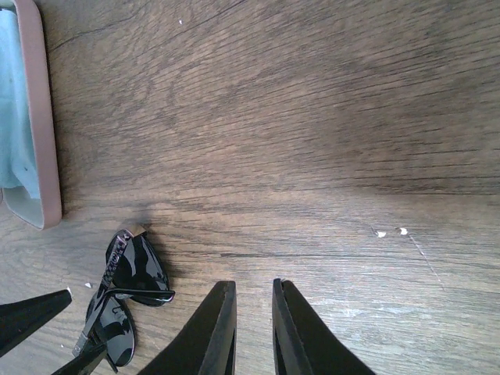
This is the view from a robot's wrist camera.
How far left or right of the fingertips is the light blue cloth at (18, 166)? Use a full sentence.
The arm's lateral step to align the jaws with the light blue cloth at (18, 166) is 0.187 meters left.
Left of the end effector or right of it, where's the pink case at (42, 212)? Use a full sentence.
Measured against the claw, the pink case at (42, 212) lies left.
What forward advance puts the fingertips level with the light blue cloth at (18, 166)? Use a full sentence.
Ignoring sideways offset, the light blue cloth at (18, 166) is ahead of the fingertips along the tool axis by 0.151 meters.
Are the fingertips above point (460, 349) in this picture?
Yes.
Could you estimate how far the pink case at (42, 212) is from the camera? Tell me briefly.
The depth of the pink case at (42, 212) is 0.225 meters.
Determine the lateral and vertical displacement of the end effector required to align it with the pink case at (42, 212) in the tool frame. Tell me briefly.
Go 0.156 meters left and 0.041 meters down.
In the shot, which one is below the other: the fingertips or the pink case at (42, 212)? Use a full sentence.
In the shot, the fingertips are below the pink case at (42, 212).
